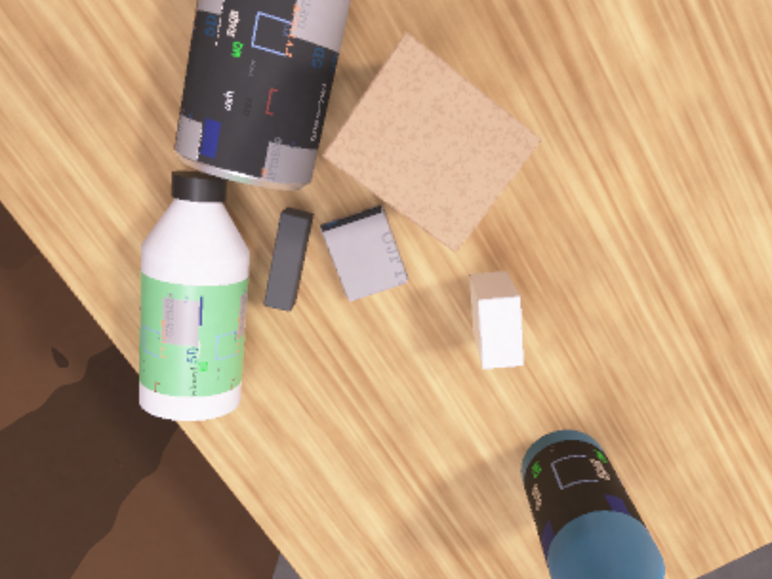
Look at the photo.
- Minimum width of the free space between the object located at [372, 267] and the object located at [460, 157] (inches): 0.8
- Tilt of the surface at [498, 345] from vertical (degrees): 90
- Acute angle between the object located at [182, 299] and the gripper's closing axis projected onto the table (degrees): 82
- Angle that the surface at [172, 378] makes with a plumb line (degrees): 86
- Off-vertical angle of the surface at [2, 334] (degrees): 0
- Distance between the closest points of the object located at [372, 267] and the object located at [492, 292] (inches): 1.5
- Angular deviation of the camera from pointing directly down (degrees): 15
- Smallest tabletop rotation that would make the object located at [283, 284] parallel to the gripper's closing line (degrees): 76
